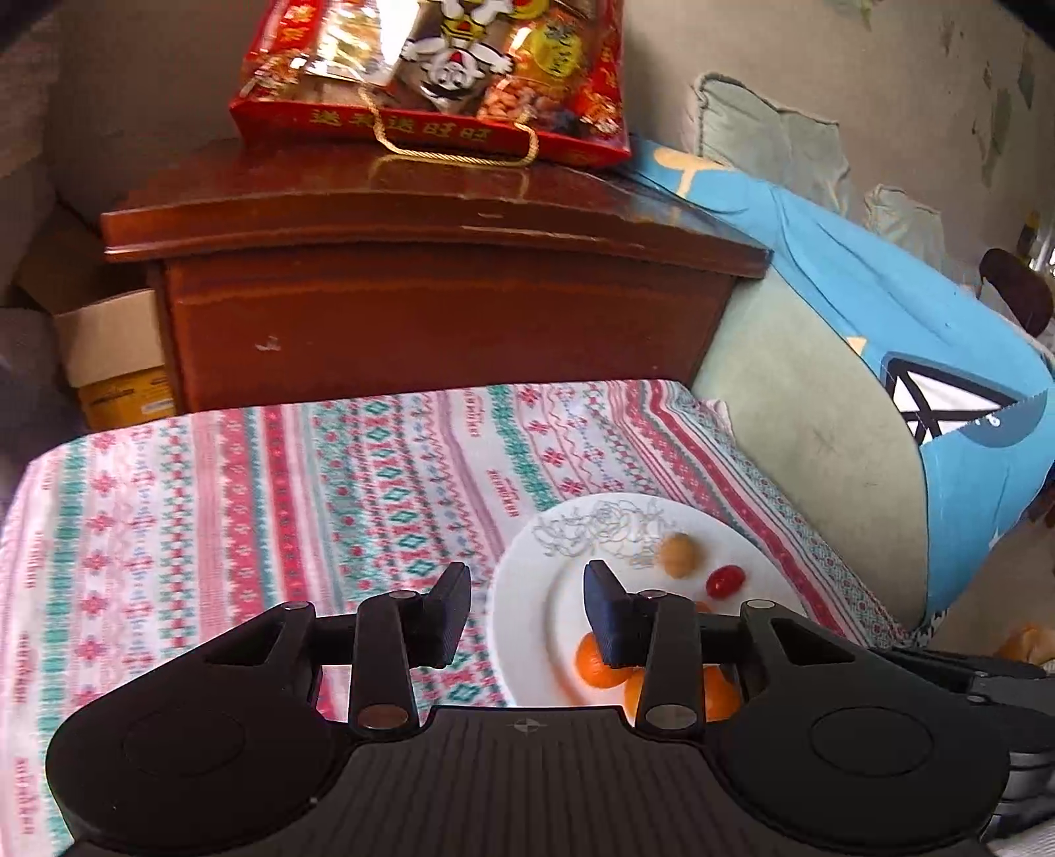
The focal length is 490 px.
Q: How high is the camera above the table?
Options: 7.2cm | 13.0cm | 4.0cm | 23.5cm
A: 23.5cm
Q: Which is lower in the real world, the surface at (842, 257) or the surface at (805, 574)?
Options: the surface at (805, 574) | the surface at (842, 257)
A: the surface at (805, 574)
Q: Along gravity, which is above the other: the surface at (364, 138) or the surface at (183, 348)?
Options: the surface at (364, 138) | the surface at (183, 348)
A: the surface at (364, 138)
